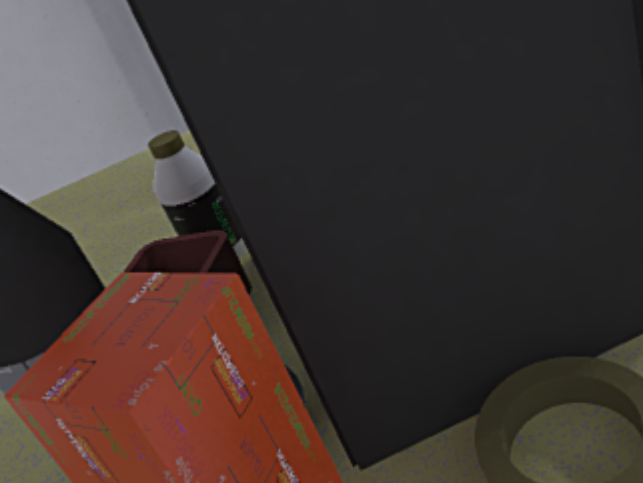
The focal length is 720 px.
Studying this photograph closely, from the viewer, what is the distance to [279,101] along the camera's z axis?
1.073 ft

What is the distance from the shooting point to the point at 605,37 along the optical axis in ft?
1.144

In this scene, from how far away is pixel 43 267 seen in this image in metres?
0.387

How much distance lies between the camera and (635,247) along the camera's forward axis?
1.377 feet

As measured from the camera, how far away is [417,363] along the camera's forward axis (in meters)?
0.422

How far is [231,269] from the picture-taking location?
2.054ft

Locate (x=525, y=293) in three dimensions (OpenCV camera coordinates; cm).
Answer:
(12.1, 3.0, 41.6)

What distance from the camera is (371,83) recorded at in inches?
13.10

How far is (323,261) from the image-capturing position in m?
0.373

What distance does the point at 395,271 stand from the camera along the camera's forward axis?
38.7cm
